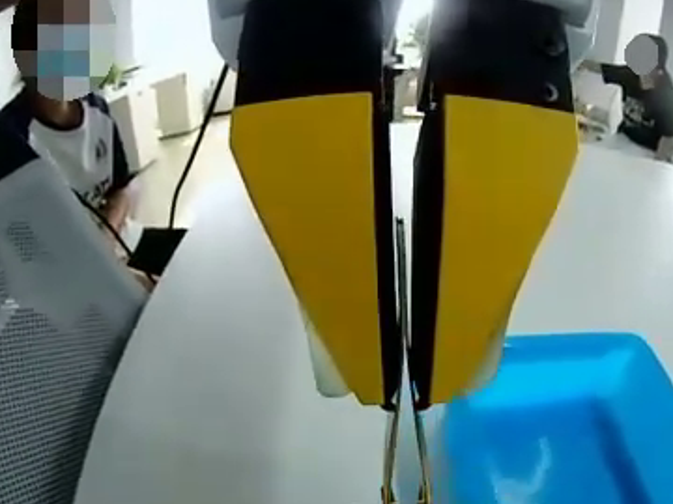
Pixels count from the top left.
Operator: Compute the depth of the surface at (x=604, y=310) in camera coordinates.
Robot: 10.3 inches
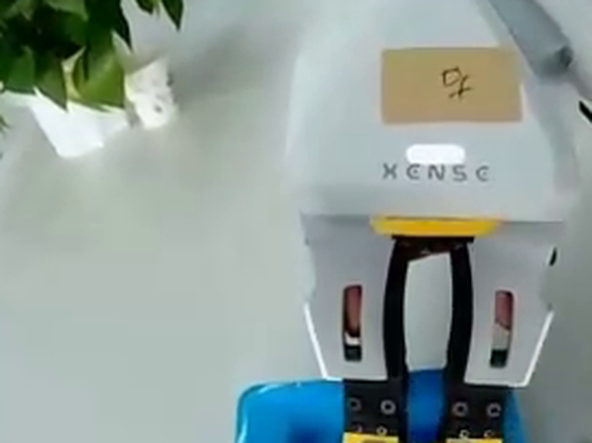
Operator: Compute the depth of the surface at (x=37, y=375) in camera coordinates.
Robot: 11.9 inches
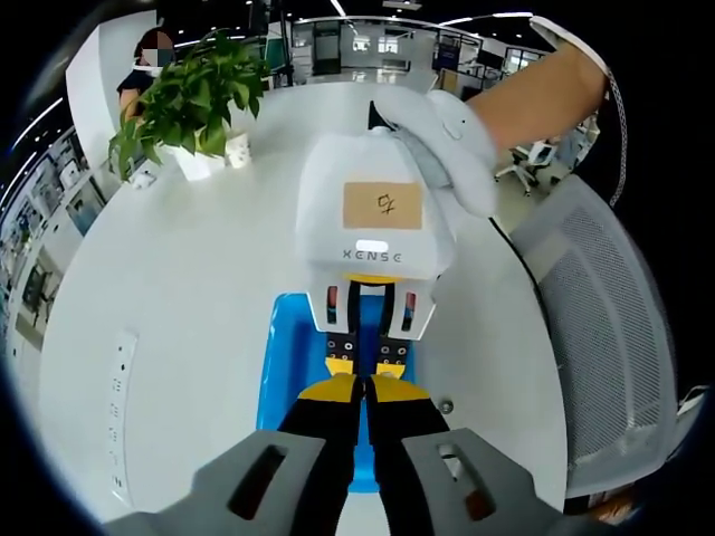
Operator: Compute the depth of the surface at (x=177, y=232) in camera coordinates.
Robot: 12.9 inches
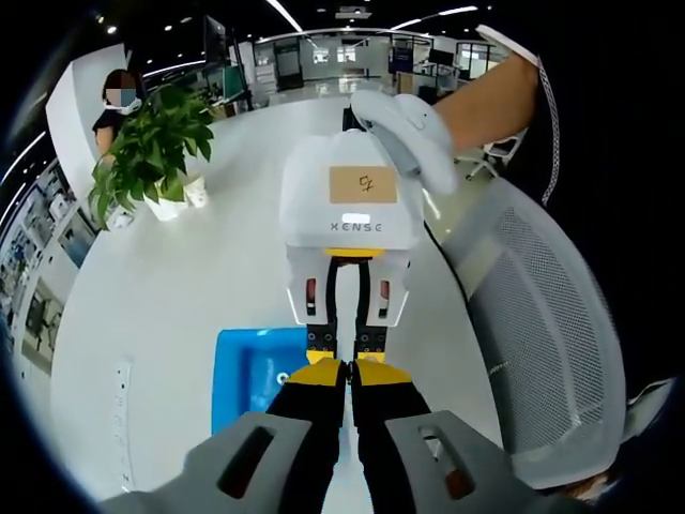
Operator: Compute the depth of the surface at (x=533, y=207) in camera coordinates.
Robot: 8.6 inches
